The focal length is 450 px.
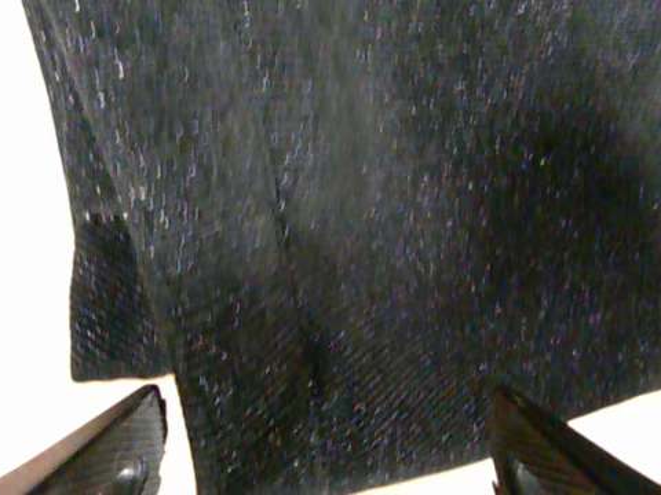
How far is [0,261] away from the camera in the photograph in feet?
0.57

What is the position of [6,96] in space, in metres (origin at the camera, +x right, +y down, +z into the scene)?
(-0.111, -0.052, 0.152)

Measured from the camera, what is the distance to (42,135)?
0.523ft

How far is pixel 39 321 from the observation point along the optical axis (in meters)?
0.18

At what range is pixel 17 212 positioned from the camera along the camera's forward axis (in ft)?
0.55

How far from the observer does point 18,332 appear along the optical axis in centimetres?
18.5

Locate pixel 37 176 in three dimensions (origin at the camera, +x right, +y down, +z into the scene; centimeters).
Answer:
(-10.8, -2.6, 16.4)

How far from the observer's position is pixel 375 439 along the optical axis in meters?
0.18

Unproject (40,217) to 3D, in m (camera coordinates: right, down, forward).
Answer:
(-0.111, -0.011, 0.170)

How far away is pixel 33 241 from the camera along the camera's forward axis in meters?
0.17

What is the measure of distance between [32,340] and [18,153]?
80 millimetres

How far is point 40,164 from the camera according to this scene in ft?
0.53

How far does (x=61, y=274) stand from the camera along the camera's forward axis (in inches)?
7.09
